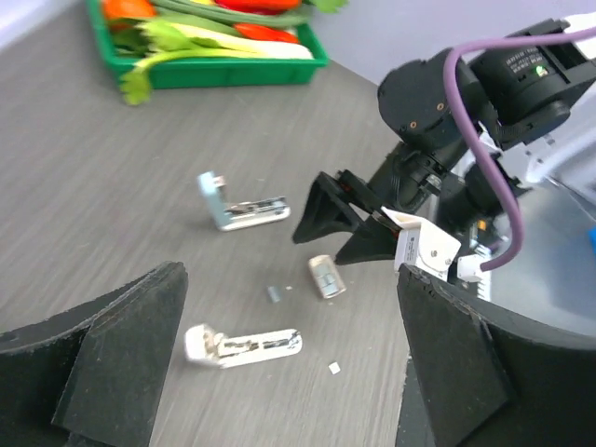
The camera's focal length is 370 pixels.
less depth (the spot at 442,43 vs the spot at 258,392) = the spot at 258,392
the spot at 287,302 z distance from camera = 479 millimeters
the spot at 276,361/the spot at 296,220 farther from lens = the spot at 296,220
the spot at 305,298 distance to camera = 491 millimeters
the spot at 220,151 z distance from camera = 559 millimeters
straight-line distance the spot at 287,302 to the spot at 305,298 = 27 millimeters
